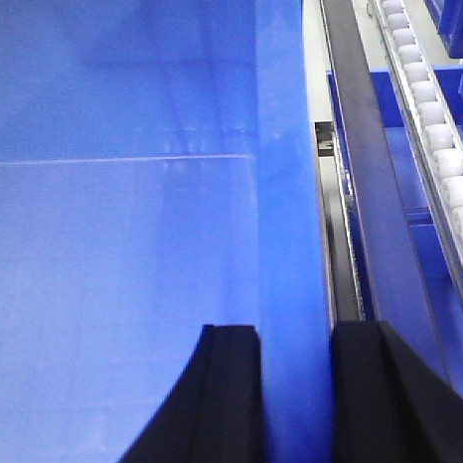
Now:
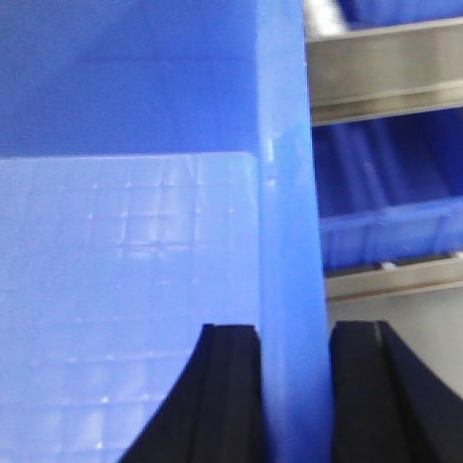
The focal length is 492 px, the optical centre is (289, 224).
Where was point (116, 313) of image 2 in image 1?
[119, 321]
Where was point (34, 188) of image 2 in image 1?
[37, 195]
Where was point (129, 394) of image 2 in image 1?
[132, 404]
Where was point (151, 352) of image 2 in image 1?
[154, 361]
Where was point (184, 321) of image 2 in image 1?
[187, 330]
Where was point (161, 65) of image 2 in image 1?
[165, 73]
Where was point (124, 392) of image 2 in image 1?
[127, 402]
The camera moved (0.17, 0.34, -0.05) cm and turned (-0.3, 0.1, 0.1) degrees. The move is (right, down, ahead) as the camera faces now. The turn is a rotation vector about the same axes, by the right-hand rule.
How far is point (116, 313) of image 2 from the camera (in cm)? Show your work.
In image 1: (119, 321)
Lens distortion: small
With the camera's turn undone = (119, 321) rotated by (0.3, -0.1, -0.1) degrees = (118, 319)
Disparity in y = 319 - 313 = 6 px, too small to triangulate
Estimated depth ≈ 27.4 cm
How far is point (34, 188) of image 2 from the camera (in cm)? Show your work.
In image 1: (37, 195)
Lens distortion: small
With the camera's turn undone = (37, 195) rotated by (0.3, -0.1, -0.1) degrees = (36, 193)
Disparity in y = 193 - 188 = 5 px, too small to triangulate
Estimated depth ≈ 30.9 cm
